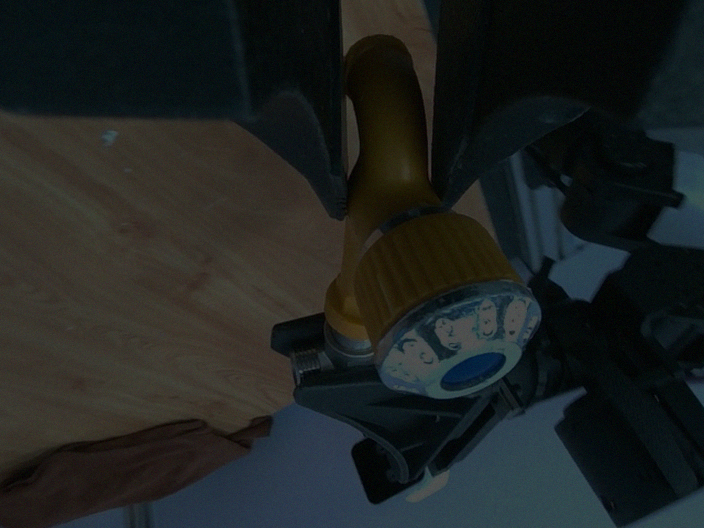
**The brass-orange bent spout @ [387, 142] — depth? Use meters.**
Approximately 0.118 m.

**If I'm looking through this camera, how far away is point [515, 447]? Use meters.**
0.596 m from the camera.

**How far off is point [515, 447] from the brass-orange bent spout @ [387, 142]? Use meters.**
0.582 m

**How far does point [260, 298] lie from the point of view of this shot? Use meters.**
Approximately 0.501 m.

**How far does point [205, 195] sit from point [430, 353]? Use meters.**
Roughly 0.317 m.

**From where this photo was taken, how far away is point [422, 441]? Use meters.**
0.236 m.

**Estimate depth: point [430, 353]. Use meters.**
It's roughly 0.100 m from the lens.

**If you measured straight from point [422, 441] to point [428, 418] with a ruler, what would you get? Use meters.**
approx 0.015 m

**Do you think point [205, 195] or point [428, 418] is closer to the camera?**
Point [428, 418], it seems.

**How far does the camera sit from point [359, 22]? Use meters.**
Point [359, 22] sits about 0.319 m away.

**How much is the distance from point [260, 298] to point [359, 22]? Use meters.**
Straight line: 0.289 m.

